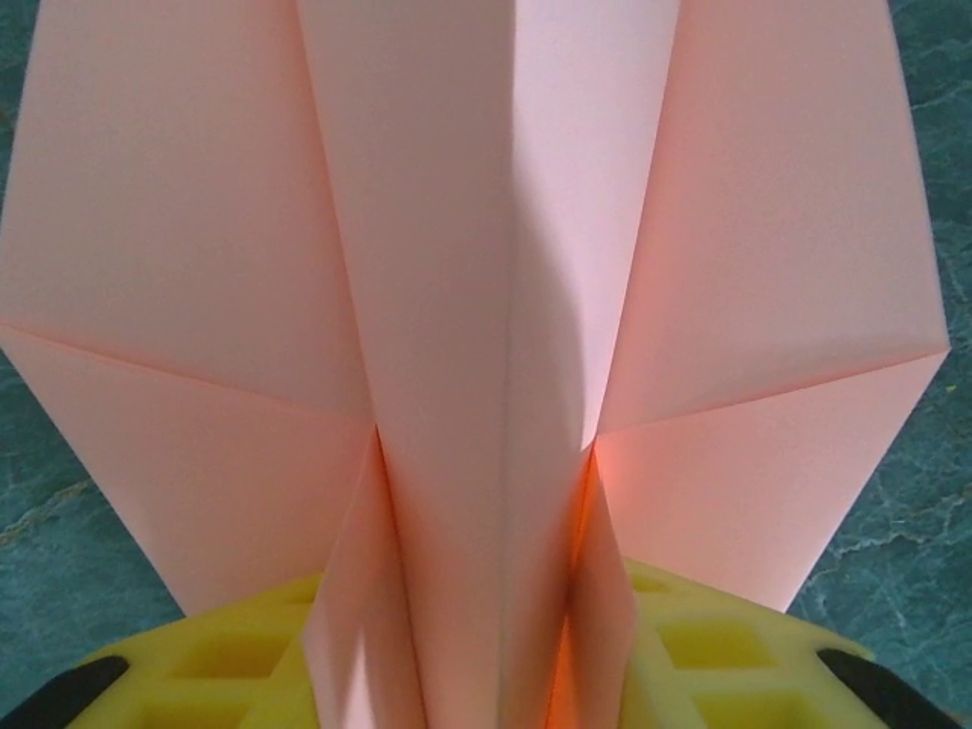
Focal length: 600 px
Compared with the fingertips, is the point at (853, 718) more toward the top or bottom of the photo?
bottom
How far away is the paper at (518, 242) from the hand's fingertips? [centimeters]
5.3 centimeters
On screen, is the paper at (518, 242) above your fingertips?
yes
